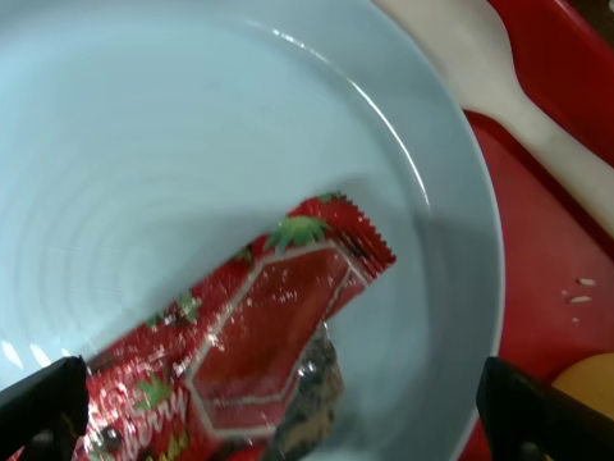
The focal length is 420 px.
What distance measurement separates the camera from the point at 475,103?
0.134 metres

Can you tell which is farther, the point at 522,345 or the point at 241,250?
the point at 522,345

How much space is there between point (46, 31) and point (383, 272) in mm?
121

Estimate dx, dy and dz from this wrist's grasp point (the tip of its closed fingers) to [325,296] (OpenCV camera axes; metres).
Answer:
(0.011, -0.016, 0.019)

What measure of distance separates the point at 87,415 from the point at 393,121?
11.7 cm

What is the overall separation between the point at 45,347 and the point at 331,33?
0.127 metres

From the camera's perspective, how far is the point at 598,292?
5.70 inches

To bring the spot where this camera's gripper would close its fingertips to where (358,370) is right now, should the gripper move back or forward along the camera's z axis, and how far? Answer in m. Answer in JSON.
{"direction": "forward", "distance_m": 0.036}

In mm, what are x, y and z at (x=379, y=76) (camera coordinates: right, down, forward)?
(22, -47, 128)

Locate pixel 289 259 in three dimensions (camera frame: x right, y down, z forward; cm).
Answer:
(-0.5, 0.8, 11.2)

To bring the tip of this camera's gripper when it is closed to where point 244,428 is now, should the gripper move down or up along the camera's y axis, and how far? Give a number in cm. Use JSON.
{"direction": "down", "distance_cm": 1.8}

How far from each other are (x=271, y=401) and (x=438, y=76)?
0.100m

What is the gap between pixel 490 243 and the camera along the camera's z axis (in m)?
0.118

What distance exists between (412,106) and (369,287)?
5.7cm

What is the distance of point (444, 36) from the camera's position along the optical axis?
0.129 m

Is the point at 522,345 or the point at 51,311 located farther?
the point at 522,345

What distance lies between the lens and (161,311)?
0.111m

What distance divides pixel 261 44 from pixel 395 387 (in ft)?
0.368

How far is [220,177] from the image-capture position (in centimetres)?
12.6

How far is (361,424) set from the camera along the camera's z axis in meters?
0.127

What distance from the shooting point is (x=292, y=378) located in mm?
111

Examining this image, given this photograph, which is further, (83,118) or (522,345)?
(522,345)

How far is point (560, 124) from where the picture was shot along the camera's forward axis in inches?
5.46

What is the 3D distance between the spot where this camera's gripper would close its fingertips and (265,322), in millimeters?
19

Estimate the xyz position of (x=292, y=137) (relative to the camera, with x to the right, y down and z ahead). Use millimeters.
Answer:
(-5, -29, 129)
